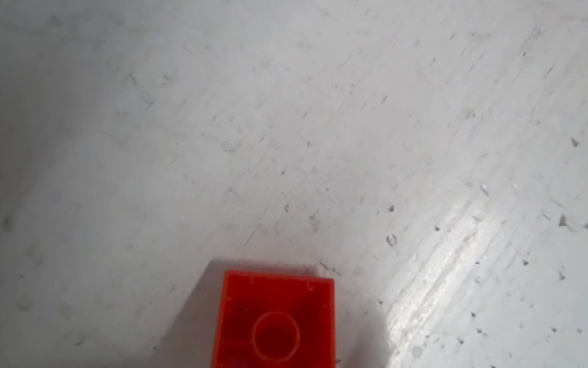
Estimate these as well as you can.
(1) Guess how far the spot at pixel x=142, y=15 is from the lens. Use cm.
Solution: 11.2 cm
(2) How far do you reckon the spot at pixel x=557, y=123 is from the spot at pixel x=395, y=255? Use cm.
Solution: 6.9 cm
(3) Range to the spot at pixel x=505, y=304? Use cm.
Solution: 11.7 cm
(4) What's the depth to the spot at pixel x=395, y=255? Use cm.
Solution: 11.5 cm
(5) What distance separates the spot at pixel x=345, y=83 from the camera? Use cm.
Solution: 11.5 cm
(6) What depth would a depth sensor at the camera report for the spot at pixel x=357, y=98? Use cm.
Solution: 11.5 cm
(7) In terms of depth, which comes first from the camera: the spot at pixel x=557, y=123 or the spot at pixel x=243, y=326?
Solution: The spot at pixel x=243, y=326
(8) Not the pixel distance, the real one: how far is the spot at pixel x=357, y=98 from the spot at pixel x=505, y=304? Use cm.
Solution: 8.0 cm
